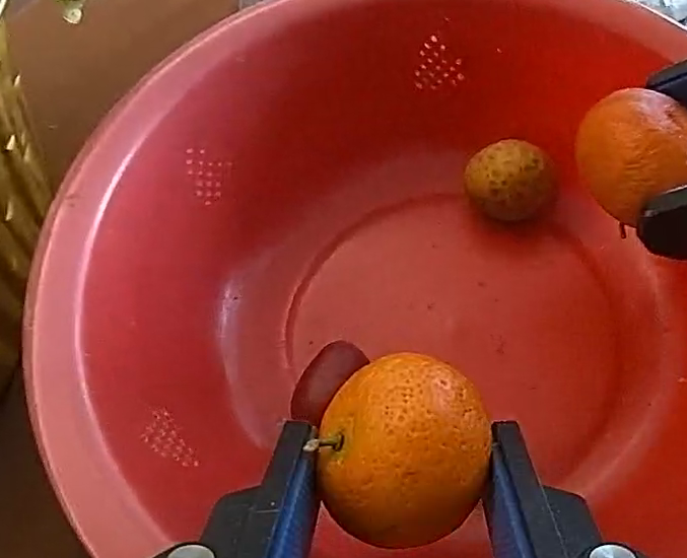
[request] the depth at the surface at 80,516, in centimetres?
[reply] 10.1 cm
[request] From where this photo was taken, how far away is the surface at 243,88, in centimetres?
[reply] 17.2 cm
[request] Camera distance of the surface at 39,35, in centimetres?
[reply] 28.9 cm
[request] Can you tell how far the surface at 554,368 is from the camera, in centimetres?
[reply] 16.6 cm
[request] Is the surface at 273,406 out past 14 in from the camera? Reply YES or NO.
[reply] NO
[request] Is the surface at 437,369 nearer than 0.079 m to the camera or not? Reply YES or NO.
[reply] NO
